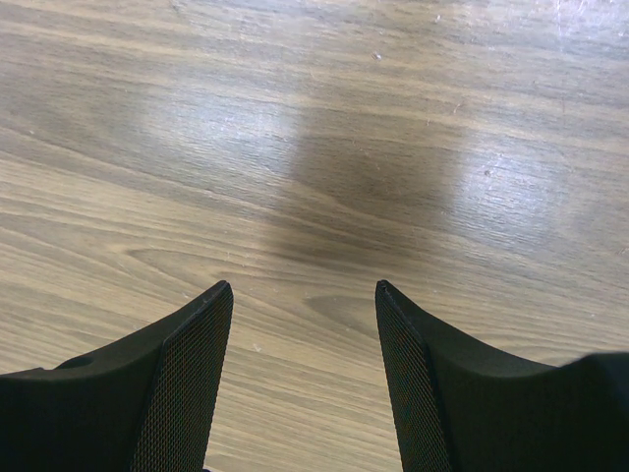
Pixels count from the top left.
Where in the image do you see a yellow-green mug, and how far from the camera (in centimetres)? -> no yellow-green mug in this image
